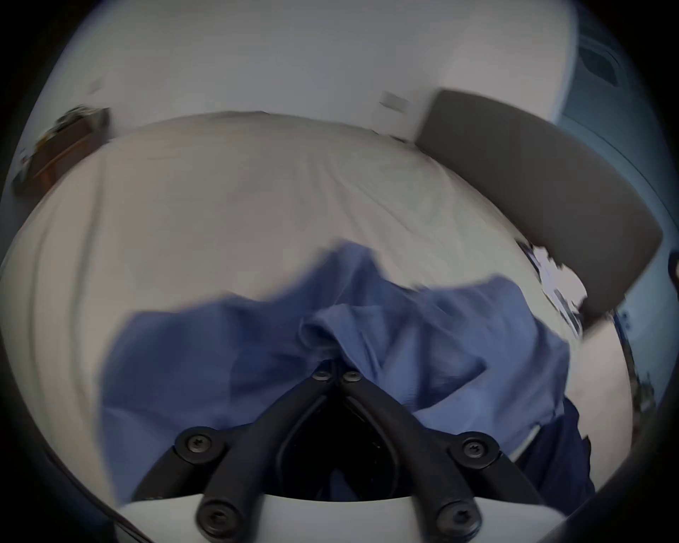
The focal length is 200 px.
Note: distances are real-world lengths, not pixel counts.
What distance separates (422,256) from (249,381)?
0.24 m

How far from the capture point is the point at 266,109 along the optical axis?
2.912 ft

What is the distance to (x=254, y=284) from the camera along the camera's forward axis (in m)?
0.16

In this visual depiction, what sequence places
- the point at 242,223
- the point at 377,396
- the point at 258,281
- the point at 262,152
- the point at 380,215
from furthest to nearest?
the point at 262,152 → the point at 380,215 → the point at 242,223 → the point at 258,281 → the point at 377,396

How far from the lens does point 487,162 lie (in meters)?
0.69

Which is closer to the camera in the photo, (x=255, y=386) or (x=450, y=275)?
(x=255, y=386)

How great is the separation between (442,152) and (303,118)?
82.4cm

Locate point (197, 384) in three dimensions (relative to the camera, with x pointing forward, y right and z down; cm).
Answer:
(10.1, -9.7, 7.6)

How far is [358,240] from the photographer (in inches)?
9.25

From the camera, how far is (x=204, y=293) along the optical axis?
5.54 inches

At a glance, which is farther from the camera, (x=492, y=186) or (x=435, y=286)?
(x=492, y=186)

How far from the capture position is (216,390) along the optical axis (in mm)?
104

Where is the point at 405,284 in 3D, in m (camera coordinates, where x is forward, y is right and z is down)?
(0.205, 0.069, 0.012)

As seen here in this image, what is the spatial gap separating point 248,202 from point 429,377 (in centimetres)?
28.0

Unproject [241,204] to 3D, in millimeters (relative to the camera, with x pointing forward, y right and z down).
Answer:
(230, -127, -88)

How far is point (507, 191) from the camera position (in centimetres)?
62.0

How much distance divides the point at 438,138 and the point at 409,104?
1.120 ft

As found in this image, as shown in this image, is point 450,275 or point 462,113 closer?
point 450,275

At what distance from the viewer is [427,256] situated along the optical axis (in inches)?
9.88

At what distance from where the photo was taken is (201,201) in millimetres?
217

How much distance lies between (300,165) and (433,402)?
16.49 inches

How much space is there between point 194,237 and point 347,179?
0.28m

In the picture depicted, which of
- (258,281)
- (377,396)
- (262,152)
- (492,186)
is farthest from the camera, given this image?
(492,186)
